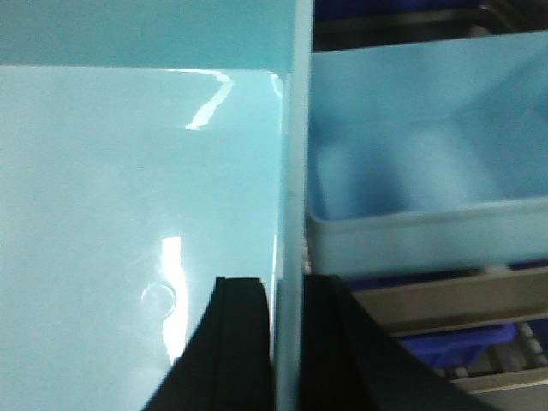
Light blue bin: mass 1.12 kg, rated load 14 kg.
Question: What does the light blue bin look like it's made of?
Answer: It looks like it's made of smooth, shiny plastic.

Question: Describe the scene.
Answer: This is a close-up of light blue bins with smooth, shiny surfaces, one filling the left side and another at the upper right. Dark gripper fingers reach in from the bottom, on either side of a pale blue rim. Grey-brown rails and bits of darker blue show at the right.

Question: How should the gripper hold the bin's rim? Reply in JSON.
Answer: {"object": "light blue bin", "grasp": "pinch the thin rim with one finger on each side", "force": "gentle but firm", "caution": "the smooth surface may slip, so lift slowly"}

Question: What's the depth of the point at (25,179) in this frame? Round it.
Answer: 19 centimeters

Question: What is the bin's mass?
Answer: 1.12 kg

